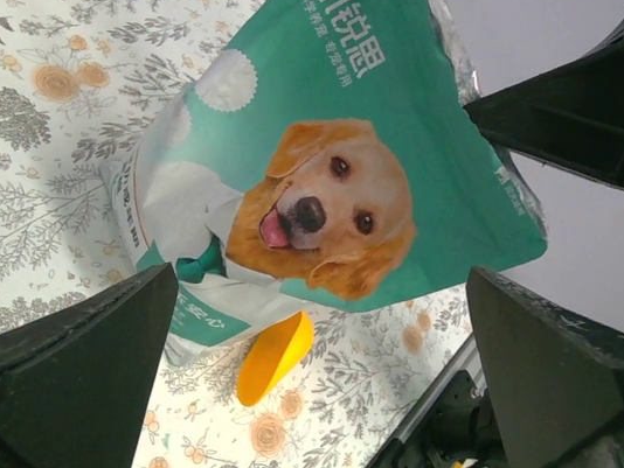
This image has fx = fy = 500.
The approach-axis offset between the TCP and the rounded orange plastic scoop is 14.2 cm.
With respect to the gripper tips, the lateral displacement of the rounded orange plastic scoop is 4.0 cm to the left.
